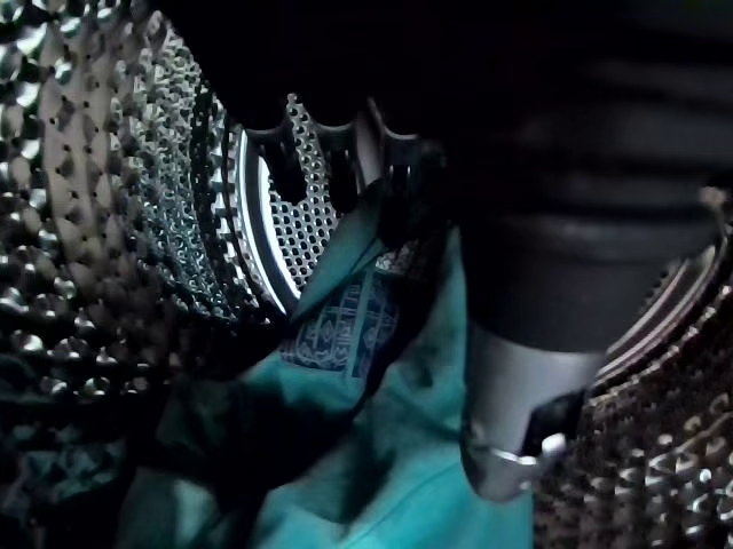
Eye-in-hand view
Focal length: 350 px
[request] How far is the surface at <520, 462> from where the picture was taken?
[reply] The surface at <520, 462> is at a depth of 0.081 m.
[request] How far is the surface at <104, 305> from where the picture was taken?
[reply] The surface at <104, 305> is at a depth of 0.229 m.
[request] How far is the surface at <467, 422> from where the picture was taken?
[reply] The surface at <467, 422> is at a depth of 0.088 m.
